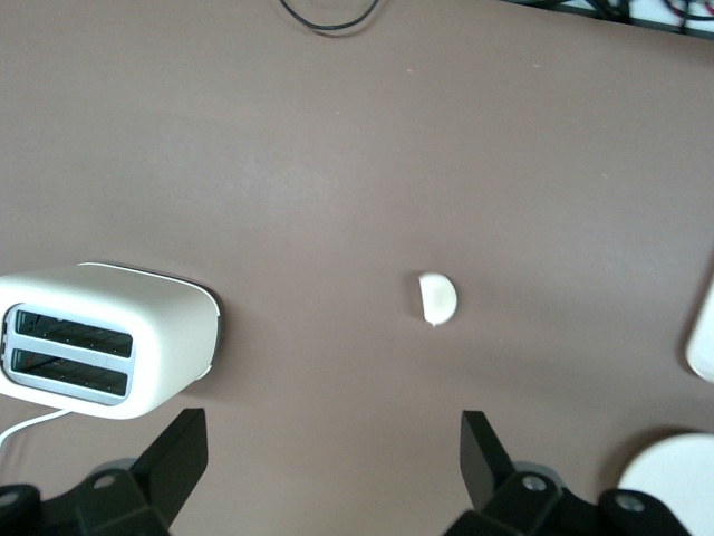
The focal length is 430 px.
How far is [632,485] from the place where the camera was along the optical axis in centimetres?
56.2

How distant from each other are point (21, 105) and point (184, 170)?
245 millimetres

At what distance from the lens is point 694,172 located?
528 mm

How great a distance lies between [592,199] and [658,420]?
0.302m

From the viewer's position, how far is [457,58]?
53.7 cm

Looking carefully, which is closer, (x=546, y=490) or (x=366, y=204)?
(x=546, y=490)

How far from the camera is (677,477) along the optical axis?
559mm

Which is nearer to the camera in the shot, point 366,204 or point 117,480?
point 117,480

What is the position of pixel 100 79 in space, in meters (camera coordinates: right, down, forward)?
(-0.348, -0.259, 0.574)

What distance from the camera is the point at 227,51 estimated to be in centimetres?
55.8

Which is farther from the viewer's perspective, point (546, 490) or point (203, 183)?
point (203, 183)

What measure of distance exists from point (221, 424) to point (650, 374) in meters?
0.580

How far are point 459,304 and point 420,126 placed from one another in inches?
9.19

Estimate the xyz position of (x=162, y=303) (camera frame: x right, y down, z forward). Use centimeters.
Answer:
(-22.5, 3.4, 48.9)

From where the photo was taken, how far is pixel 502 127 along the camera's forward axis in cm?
54.1

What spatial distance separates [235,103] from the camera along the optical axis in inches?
22.19

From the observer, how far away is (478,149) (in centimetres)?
54.6

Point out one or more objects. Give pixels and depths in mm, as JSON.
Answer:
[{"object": "bun", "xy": [437, 299], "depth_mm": 546}, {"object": "glossy white two-slot toaster", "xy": [106, 355], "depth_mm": 451}]
